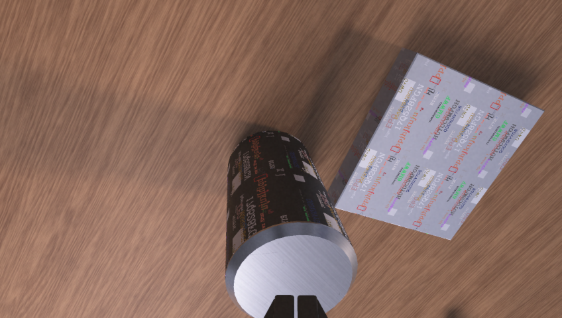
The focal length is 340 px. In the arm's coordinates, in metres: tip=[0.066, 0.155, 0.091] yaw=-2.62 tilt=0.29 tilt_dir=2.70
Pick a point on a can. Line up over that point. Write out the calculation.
Can: at (282, 228)
Going straight down, the gripper lands at: (256, 111)
Offset right in the picture ≈ 0.004 m
Offset up in the picture ≈ -0.015 m
Picture right, in the arm's axes = (cos(yaw), sin(yaw)) = (cos(-2.62), sin(-2.62)) = (-0.867, -0.498)
Picture up, in the arm's axes = (-sin(yaw), cos(yaw)) = (0.498, -0.867)
Move = offset right · picture right + offset up · picture up = 0.004 · (-0.867, -0.498) + (-0.015) · (0.498, -0.867) = (-0.011, 0.011) m
Goal = tip + move = (0.066, 0.155) + (-0.011, 0.011) = (0.055, 0.166) m
Distance to move = √((-0.011)² + 0.011²) = 0.016 m
Lined up already (within 0.02 m)? 0.016 < 0.02, so yes
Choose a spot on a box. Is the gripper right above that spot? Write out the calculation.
Box: at (429, 147)
Going straight down, the gripper lands at: (256, 111)
Offset right in the picture ≈ 0.127 m
Offset up in the picture ≈ -0.028 m
Picture right, in the arm's axes = (cos(yaw), sin(yaw)) = (cos(-2.62), sin(-2.62)) = (-0.867, -0.498)
Picture up, in the arm's axes = (-sin(yaw), cos(yaw)) = (0.498, -0.867)
Move = offset right · picture right + offset up · picture up = 0.127 · (-0.867, -0.498) + (-0.028) · (0.498, -0.867) = (-0.124, -0.039) m
Goal = tip + move = (0.066, 0.155) + (-0.124, -0.039) = (-0.058, 0.116) m
Distance to move = √((-0.124)² + (-0.039)²) = 0.130 m
Lined up (within 0.02 m)? 0.130 ≥ 0.02, so no
